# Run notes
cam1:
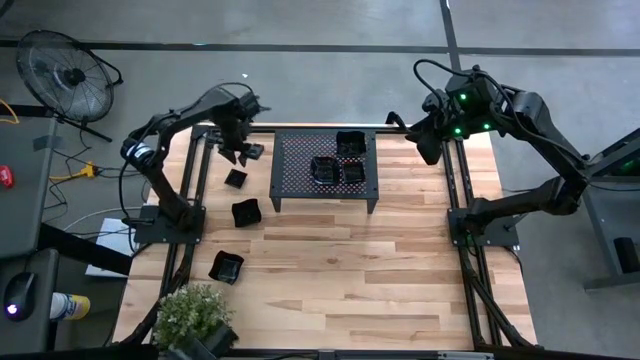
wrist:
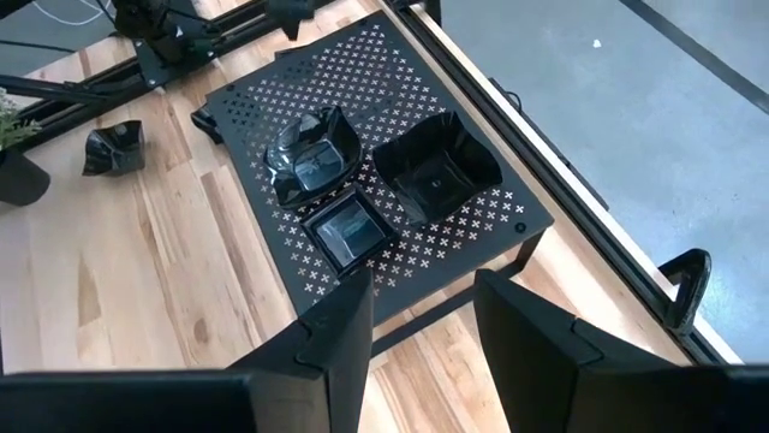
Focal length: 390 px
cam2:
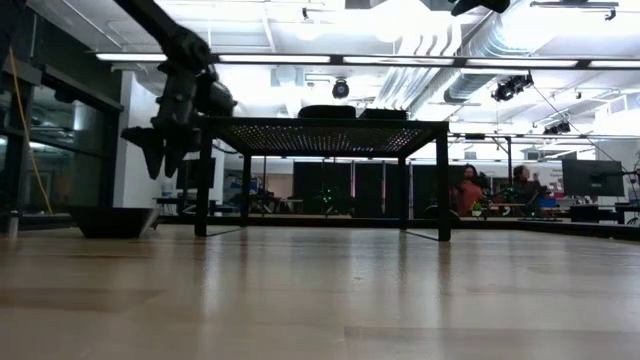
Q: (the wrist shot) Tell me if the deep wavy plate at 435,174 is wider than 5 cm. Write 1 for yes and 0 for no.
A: 1
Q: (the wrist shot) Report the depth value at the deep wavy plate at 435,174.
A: Roughly 35.5 cm
